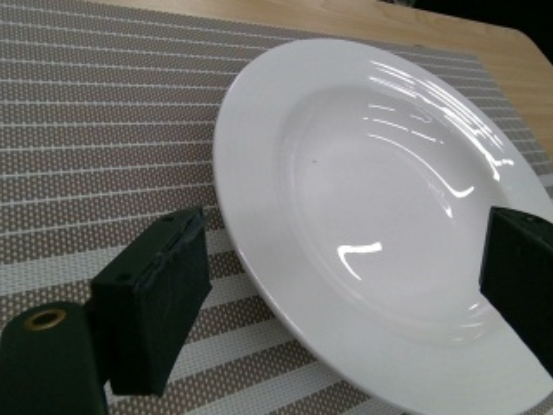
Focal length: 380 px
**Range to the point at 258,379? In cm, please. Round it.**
15 centimeters.

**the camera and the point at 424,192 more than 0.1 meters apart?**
Yes.

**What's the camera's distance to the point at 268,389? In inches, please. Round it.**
6 inches.

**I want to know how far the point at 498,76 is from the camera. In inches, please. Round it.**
15 inches.

